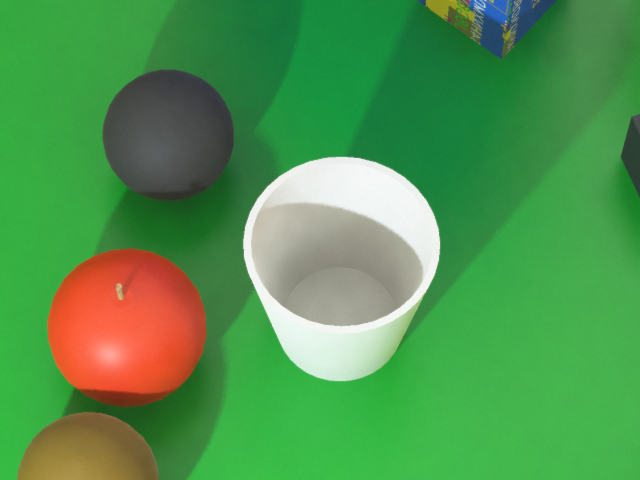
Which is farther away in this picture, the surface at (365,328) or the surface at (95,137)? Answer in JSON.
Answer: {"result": "surface at (95,137)"}
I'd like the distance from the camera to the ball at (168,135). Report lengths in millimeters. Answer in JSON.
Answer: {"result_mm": 869}
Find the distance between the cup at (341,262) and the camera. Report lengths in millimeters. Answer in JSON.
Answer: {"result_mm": 894}
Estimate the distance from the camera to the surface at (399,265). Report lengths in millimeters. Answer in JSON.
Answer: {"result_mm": 870}
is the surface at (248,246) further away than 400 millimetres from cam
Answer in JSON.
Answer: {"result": true}
